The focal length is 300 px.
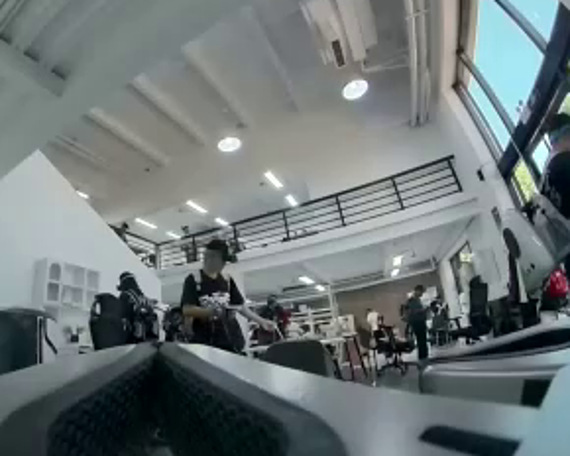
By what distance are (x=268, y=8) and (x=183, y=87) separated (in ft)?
8.07

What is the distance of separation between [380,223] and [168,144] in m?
5.47

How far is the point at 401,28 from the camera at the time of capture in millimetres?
5299

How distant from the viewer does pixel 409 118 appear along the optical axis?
22.241 ft

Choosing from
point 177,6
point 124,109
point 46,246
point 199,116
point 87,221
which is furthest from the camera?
point 199,116

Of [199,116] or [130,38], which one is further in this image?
[199,116]

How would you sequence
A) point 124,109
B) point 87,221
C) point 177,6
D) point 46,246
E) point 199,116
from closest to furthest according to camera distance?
point 177,6 → point 46,246 → point 87,221 → point 124,109 → point 199,116

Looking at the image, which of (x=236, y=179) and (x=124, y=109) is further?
(x=236, y=179)

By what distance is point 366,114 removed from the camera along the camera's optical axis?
702.6 centimetres

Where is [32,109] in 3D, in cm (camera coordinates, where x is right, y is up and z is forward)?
(-174.0, 87.6, 147.8)

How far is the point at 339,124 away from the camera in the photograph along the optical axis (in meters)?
7.09

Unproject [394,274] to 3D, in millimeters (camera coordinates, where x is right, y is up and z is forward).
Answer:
(2701, -1124, 7776)

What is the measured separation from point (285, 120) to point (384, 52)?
276.5 centimetres

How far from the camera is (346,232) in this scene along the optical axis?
6380 millimetres

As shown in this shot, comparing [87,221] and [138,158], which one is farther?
[138,158]

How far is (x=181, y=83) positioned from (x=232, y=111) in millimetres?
1520

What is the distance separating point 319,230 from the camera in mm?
6659

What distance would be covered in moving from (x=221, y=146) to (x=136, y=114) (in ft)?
7.12

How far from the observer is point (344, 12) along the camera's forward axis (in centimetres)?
430.7

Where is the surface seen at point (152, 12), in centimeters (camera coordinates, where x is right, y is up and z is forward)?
(-62.9, 120.4, 127.7)

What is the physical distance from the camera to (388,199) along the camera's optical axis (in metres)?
6.49

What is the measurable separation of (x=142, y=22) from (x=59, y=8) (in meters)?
0.50

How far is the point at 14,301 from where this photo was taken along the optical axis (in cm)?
239.0
